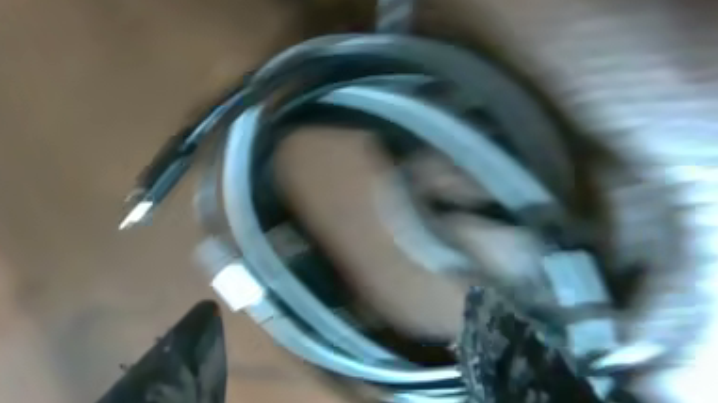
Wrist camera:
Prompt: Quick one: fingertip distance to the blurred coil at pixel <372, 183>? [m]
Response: 0.091

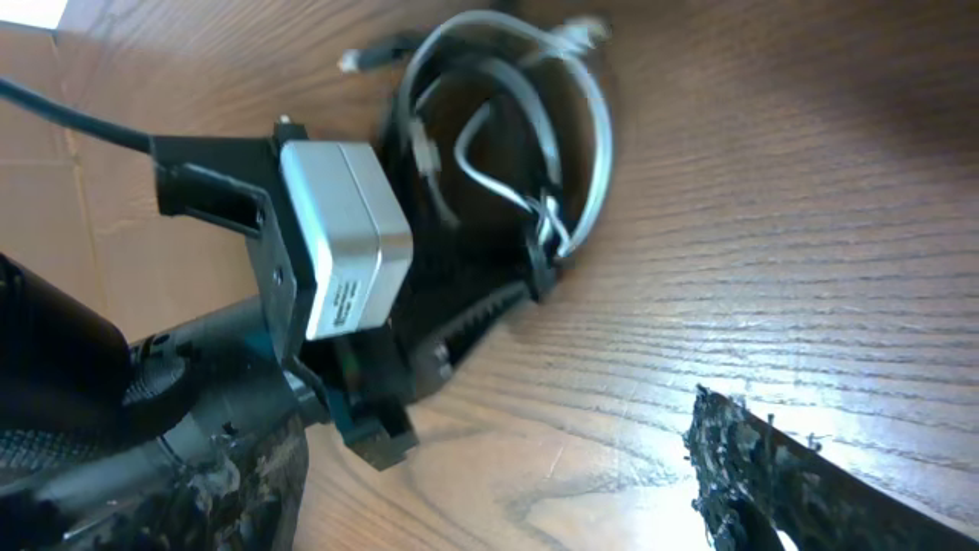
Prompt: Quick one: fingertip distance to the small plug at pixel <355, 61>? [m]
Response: 0.272

